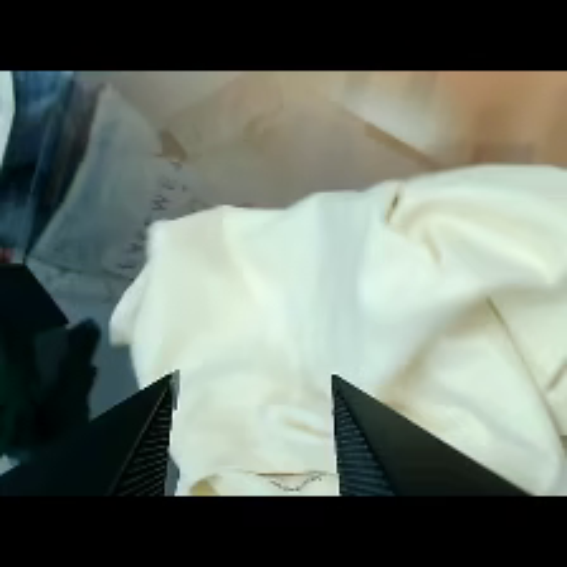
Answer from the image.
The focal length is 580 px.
1. Tell me the distance between the camera and the spot at x=122, y=472.
1) 23 cm
2) 8 cm
3) 13 cm
4) 4 cm
3
2. Need depth of the spot at x=446, y=158 from the camera.
1) 19 cm
2) 74 cm
3) 37 cm
4) 148 cm
3
3. I'd like the distance from the camera to the spot at x=105, y=449.
1) 8 cm
2) 22 cm
3) 36 cm
4) 13 cm
4
4. Range to the spot at x=380, y=459?
1) 24 cm
2) 15 cm
2
